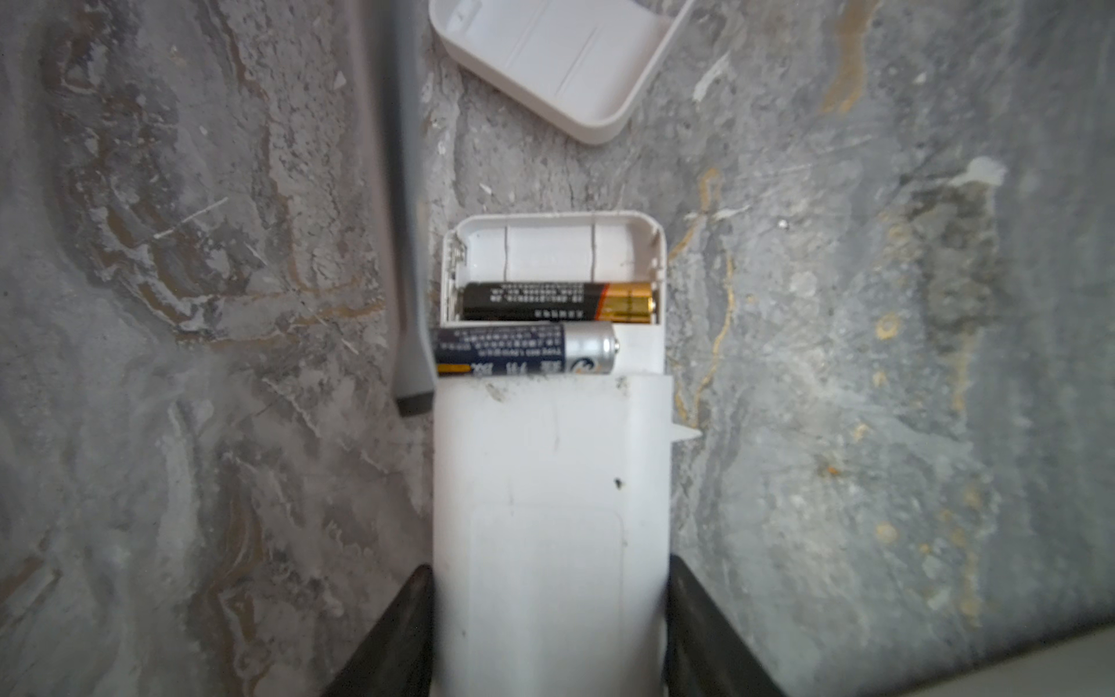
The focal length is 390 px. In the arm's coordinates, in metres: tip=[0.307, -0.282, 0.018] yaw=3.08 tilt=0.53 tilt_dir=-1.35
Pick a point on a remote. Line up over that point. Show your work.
Remote: pixel (551, 512)
Spot straight below the gripper: (541, 586)
Offset right in the picture ≈ 0.004 m
Offset up in the picture ≈ 0.020 m
Picture right, in the arm's axes = (cos(yaw), sin(yaw)) = (cos(3.08), sin(3.08)) = (-0.998, 0.062)
Picture up, in the arm's axes = (-sin(yaw), cos(yaw)) = (-0.062, -0.998)
Move = offset right × picture right + offset up × picture up = 0.004 × (-0.998, 0.062) + 0.020 × (-0.062, -0.998) = (-0.005, -0.020) m
Target = tip + move = (0.307, -0.282) + (-0.005, -0.020) = (0.302, -0.302) m
Length of the move = √((-0.005)² + (-0.020)²) = 0.021 m
Already lined up (within 0.02 m)? 0.021 ≥ 0.02, so no
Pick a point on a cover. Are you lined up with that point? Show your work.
Cover: pixel (560, 61)
Spot straight below the gripper: (541, 586)
Offset right in the picture ≈ 0.006 m
Offset up in the picture ≈ 0.122 m
Picture right, in the arm's axes = (cos(yaw), sin(yaw)) = (cos(3.08), sin(3.08)) = (-0.998, 0.062)
Picture up, in the arm's axes = (-sin(yaw), cos(yaw)) = (-0.062, -0.998)
Move = offset right × picture right + offset up × picture up = 0.006 × (-0.998, 0.062) + 0.122 × (-0.062, -0.998) = (-0.014, -0.121) m
Target = tip + move = (0.307, -0.282) + (-0.014, -0.121) = (0.293, -0.403) m
Length of the move = √((-0.014)² + (-0.121)²) = 0.122 m
Lined up (within 0.02 m)? 0.122 ≥ 0.02, so no
